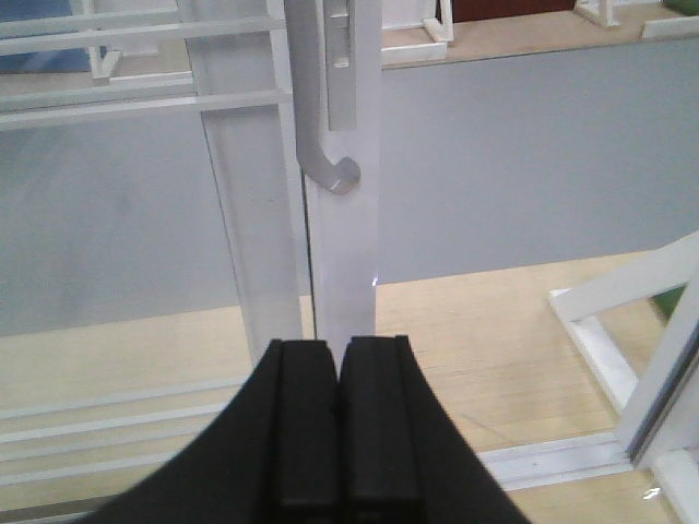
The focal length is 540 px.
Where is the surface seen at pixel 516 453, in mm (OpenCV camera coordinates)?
(338, 411, 1046)

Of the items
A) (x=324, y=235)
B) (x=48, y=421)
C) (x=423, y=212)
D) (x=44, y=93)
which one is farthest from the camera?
(x=423, y=212)

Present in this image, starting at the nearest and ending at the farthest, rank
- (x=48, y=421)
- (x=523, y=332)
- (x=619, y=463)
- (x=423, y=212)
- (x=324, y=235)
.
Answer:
(x=324, y=235), (x=48, y=421), (x=619, y=463), (x=523, y=332), (x=423, y=212)

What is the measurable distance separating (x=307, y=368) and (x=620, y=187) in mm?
1964

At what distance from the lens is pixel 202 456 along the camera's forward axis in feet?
0.246

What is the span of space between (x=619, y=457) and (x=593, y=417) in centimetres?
11.7

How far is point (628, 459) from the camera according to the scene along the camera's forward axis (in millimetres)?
1030

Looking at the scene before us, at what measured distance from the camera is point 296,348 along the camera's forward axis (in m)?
0.109

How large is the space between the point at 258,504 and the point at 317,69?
413mm

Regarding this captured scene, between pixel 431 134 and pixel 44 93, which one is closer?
pixel 44 93

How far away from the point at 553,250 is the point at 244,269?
1.211 metres

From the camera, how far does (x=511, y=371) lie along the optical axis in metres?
1.229

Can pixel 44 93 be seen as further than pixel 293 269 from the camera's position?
No

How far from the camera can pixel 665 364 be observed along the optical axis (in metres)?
0.928

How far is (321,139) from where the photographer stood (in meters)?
0.534

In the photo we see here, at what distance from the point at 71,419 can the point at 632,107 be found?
2244 mm

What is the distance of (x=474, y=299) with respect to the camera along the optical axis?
1408mm

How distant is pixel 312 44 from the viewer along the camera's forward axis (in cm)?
43.1

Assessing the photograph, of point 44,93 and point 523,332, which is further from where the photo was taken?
point 523,332

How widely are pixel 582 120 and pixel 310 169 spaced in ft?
6.424

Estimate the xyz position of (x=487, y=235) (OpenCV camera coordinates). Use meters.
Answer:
(0.452, -0.013, 1.651)

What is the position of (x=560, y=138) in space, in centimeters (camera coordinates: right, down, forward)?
(83.5, -38.3, 205.6)

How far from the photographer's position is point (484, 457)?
3.433 feet
